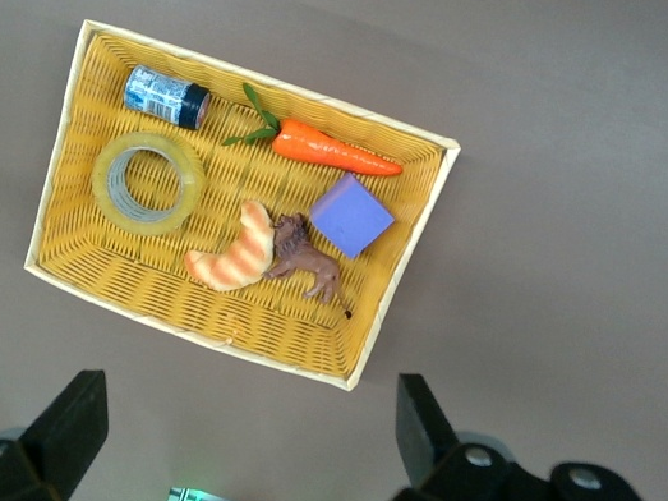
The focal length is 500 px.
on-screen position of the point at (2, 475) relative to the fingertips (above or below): below
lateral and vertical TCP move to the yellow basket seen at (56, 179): left by 23 cm / up by 4 cm
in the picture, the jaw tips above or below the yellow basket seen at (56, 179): below
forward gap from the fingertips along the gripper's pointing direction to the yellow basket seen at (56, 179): 37 cm
